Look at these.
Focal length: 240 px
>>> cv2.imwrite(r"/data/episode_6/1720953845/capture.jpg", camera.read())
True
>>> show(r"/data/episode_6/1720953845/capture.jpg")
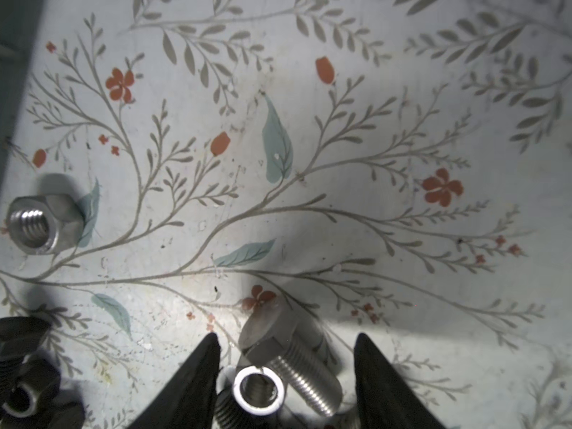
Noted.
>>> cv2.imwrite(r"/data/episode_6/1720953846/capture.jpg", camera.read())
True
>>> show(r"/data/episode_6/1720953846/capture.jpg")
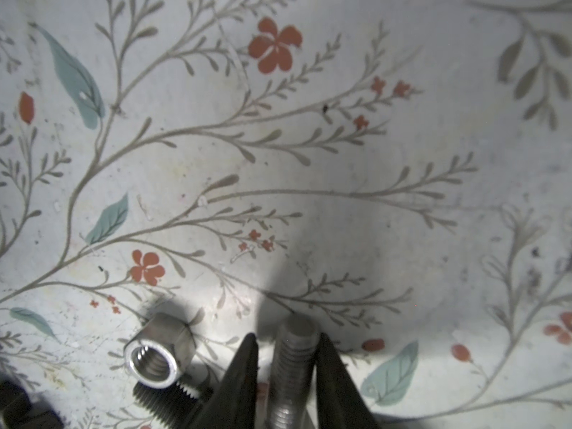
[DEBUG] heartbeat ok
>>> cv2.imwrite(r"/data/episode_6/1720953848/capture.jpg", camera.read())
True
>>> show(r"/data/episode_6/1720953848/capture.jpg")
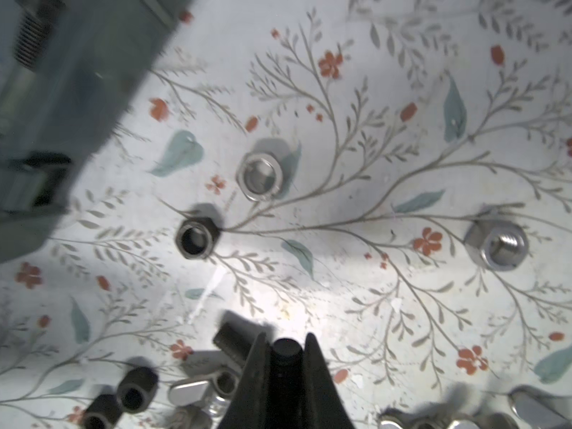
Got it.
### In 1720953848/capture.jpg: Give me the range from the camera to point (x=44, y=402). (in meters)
0.167

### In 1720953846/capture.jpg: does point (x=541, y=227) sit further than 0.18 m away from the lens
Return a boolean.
false

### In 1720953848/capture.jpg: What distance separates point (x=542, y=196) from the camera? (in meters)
0.131

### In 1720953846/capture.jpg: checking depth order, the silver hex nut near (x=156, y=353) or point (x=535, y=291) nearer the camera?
point (x=535, y=291)

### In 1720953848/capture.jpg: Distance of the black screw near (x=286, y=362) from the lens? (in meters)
0.077

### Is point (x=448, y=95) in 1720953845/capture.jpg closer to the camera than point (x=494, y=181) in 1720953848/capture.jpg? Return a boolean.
true

